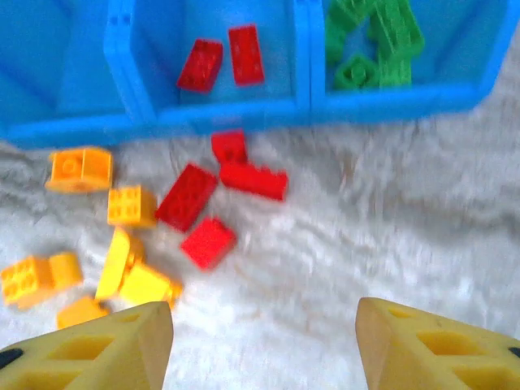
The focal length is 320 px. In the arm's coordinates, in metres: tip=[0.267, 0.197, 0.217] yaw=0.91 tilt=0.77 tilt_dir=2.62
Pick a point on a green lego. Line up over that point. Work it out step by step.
Green lego: at (358, 73)
Spot straight below the gripper: (294, 305)
Gap right in the image: about 0.072 m
Gap up in the image: about 0.208 m
Image right, in the arm's axes = (cos(yaw), sin(yaw)) = (cos(0.91), sin(0.91)) = (0.614, 0.790)
Image up, in the arm's axes = (-sin(yaw), cos(yaw)) = (-0.790, 0.614)
Move = gap right * image right + gap up * image up = 0.072 * (0.614, 0.790) + 0.208 * (-0.790, 0.614) = (-0.120, 0.185) m
New position = tip + move = (0.267, 0.197) + (-0.120, 0.185) = (0.147, 0.382) m
Length of the move = sqrt((-0.120)^2 + 0.185^2) = 0.221 m
Lined up before moving (within 0.02 m)? 0.221 >= 0.02, so no
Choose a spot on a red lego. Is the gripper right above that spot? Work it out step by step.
Red lego: at (179, 210)
Spot straight below the gripper: (294, 305)
Gap right in the image: about -0.104 m
Gap up in the image: about 0.088 m
Image right, in the arm's axes = (cos(yaw), sin(yaw)) = (cos(0.91), sin(0.91)) = (0.614, 0.790)
Image up, in the arm's axes = (-sin(yaw), cos(yaw)) = (-0.790, 0.614)
Move = gap right * image right + gap up * image up = -0.104 * (0.614, 0.790) + 0.088 * (-0.790, 0.614) = (-0.133, -0.028) m
New position = tip + move = (0.267, 0.197) + (-0.133, -0.028) = (0.134, 0.169) m
Length of the move = sqrt((-0.133)^2 + (-0.028)^2) = 0.136 m
Lined up (within 0.02 m)? 0.136 >= 0.02, so no
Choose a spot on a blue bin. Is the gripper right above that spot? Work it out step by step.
Blue bin: at (468, 32)
Spot straight below the gripper: (294, 305)
Gap right in the image: about 0.162 m
Gap up in the image: about 0.220 m
Image right, in the arm's axes = (cos(yaw), sin(yaw)) = (cos(0.91), sin(0.91)) = (0.614, 0.790)
Image up, in the arm's axes = (-sin(yaw), cos(yaw)) = (-0.790, 0.614)
Move = gap right * image right + gap up * image up = 0.162 * (0.614, 0.790) + 0.220 * (-0.790, 0.614) = (-0.074, 0.263) m
New position = tip + move = (0.267, 0.197) + (-0.074, 0.263) = (0.193, 0.460) m
Length of the move = sqrt((-0.074)^2 + 0.263^2) = 0.273 m
Lined up (within 0.02 m)? 0.273 >= 0.02, so no
